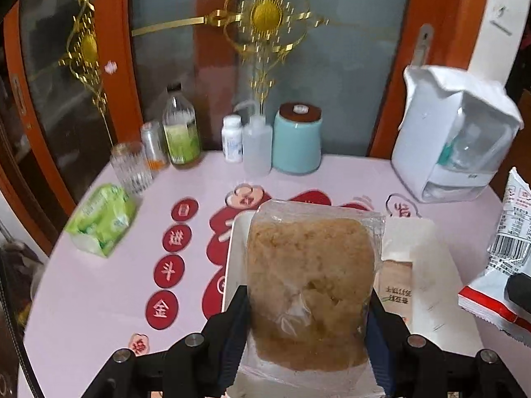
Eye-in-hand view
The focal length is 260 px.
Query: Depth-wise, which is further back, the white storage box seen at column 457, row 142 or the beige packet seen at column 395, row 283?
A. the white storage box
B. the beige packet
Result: A. the white storage box
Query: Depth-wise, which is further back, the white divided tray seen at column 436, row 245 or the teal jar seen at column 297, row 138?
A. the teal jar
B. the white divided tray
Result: A. the teal jar
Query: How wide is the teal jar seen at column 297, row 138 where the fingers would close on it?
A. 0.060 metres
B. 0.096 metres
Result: B. 0.096 metres
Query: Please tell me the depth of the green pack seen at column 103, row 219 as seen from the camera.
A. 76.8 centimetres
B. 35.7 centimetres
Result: B. 35.7 centimetres
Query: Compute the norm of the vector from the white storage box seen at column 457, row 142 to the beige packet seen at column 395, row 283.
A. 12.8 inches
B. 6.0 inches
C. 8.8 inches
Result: A. 12.8 inches
